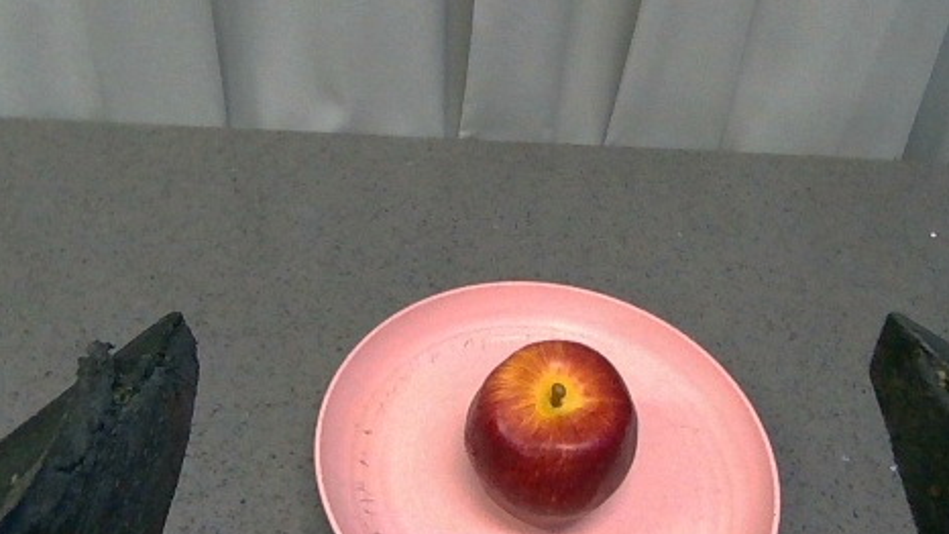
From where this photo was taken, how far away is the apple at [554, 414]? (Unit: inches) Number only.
14.1
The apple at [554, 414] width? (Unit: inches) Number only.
3.0
